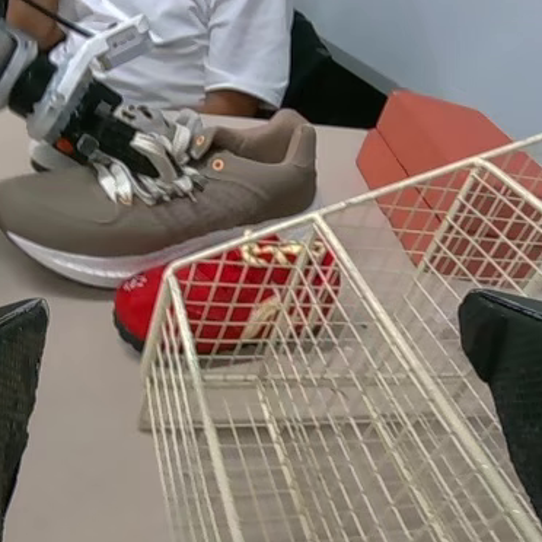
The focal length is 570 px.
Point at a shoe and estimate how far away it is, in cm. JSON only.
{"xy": [98, 222], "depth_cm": 37.0}
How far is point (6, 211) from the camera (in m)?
0.376
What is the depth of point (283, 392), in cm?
34.1
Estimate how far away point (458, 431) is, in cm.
15.9
